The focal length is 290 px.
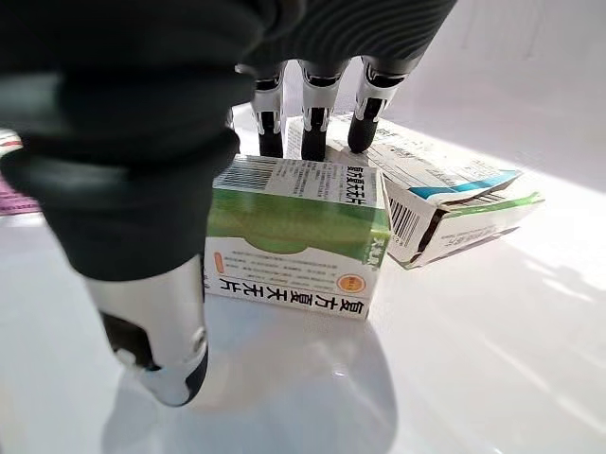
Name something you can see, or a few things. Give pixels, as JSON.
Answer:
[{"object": "green-and-white medicine box", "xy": [299, 235]}]

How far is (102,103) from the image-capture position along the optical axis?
4.1cm

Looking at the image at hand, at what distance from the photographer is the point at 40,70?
0.126 ft

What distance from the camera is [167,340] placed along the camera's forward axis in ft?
0.22

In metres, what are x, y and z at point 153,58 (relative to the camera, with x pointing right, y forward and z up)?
(-0.021, 0.042, 0.025)

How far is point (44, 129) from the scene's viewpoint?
0.04 m

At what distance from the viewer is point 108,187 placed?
46 mm

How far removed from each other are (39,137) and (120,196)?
13 mm

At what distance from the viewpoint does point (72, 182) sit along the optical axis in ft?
0.15

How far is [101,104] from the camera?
4.1 centimetres

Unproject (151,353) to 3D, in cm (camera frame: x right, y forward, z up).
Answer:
(-3.4, 6.6, -2.8)

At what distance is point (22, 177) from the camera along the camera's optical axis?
4.4 centimetres
